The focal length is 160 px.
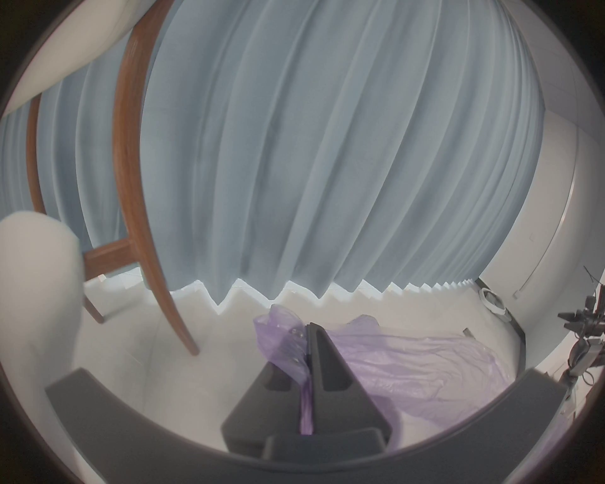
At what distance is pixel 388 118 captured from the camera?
326 mm

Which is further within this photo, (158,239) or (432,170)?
(432,170)

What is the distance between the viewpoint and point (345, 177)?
0.437 metres

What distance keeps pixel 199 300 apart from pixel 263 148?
51.2cm

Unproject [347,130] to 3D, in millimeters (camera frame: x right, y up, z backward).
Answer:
(121, 307, -383)

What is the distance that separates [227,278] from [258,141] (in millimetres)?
398

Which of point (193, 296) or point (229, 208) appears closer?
point (229, 208)

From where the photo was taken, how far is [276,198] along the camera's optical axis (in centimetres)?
41.3

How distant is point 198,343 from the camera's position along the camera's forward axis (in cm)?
36.9

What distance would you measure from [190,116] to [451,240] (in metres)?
1.233

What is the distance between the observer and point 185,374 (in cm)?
28.7

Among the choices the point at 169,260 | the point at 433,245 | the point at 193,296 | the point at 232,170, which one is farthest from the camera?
the point at 433,245

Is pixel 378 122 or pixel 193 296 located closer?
pixel 378 122

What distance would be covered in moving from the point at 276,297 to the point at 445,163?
2.801 feet

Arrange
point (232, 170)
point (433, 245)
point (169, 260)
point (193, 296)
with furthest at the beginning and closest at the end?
point (433, 245) > point (193, 296) > point (169, 260) > point (232, 170)

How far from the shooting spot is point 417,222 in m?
0.596

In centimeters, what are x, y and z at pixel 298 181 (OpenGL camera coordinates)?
(-1.1, 14.5, -37.3)

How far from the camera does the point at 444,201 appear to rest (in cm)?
52.0

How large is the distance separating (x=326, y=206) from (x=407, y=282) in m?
0.722

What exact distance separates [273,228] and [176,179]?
275 millimetres

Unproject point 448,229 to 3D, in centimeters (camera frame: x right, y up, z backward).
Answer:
(73.2, 6.7, -64.9)

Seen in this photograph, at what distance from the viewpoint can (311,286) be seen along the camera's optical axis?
2.023ft

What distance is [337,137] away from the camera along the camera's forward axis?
35.6 cm
